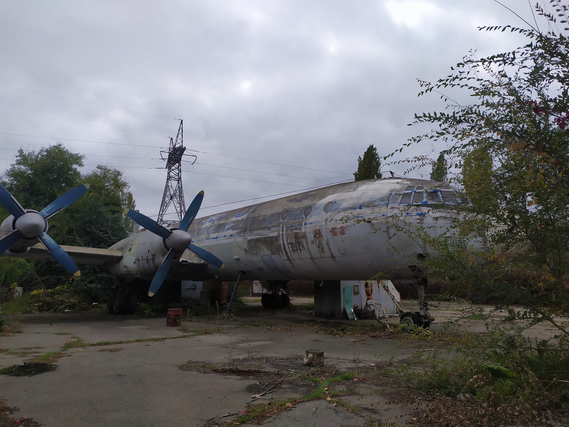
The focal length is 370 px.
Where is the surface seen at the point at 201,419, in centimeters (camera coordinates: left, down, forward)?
(93, 232, 415)

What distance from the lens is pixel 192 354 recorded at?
7930mm

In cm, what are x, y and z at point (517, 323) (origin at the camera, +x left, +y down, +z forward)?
(-322, 152, 509)

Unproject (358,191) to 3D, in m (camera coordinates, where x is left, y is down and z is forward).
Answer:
(-2.35, -0.71, 11.64)

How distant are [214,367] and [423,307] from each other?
5.52 m

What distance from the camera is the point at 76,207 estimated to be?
85.6 feet

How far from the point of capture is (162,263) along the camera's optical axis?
13.7m

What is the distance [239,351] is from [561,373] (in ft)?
20.0

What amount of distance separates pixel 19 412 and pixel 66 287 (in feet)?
65.8

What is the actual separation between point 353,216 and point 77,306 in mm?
17918

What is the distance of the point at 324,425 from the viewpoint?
3.96 meters

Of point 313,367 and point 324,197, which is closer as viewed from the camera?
point 313,367

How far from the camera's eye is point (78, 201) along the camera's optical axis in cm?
2569

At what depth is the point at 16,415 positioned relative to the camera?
13.6ft

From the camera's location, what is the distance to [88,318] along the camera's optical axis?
51.9ft

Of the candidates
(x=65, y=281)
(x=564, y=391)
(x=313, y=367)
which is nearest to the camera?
(x=564, y=391)

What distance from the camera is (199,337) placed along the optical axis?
10398 mm

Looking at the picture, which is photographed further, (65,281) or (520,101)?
(65,281)

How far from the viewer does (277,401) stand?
4.77m

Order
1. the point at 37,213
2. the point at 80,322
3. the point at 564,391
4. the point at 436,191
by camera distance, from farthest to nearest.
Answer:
the point at 80,322
the point at 37,213
the point at 436,191
the point at 564,391

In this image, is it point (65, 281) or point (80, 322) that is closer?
point (80, 322)

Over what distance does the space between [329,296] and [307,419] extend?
12549 millimetres

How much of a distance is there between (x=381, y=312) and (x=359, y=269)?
8029 millimetres
